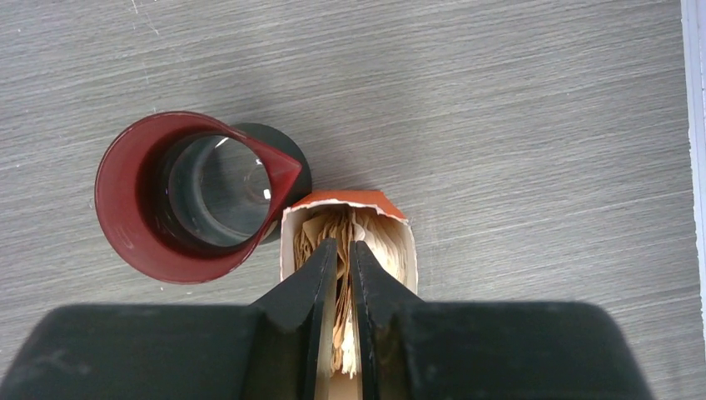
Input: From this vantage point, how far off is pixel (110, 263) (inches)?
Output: around 11.0in
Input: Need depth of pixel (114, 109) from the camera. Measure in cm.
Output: around 26.8cm
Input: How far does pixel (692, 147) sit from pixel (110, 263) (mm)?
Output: around 472mm
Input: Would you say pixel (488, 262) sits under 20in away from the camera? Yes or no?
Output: yes
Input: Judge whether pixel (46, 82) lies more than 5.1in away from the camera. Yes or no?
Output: yes
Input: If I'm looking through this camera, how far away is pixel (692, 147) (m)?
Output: around 0.286m
